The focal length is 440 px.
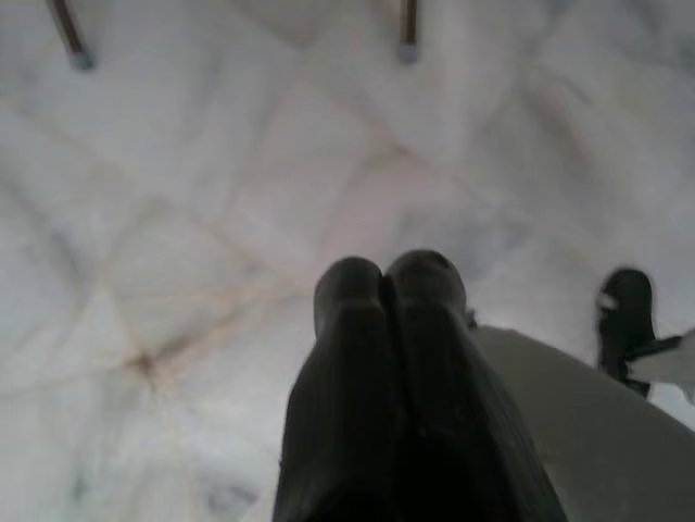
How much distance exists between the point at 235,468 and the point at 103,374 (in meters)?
0.231

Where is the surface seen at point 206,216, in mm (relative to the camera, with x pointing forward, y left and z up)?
(632, 204, 63)

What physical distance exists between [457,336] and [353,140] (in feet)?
1.927

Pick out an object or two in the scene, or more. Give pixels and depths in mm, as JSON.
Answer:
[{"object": "pale marble floor", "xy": [196, 218], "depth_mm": 632}]

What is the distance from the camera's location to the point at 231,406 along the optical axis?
63.1 cm

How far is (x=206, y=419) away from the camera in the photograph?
633mm

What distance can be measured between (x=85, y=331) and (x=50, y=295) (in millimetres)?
72

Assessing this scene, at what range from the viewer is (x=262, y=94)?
0.632m

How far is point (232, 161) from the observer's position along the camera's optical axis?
2.074ft

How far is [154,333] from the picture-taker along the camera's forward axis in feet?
2.071

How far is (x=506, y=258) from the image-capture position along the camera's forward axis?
2.020 ft

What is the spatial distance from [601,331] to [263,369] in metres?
0.447

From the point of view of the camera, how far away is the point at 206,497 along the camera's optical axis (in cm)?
63.8

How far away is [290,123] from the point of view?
63.0 cm

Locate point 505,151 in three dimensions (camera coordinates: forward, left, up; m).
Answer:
(0.619, -0.217, 0.153)
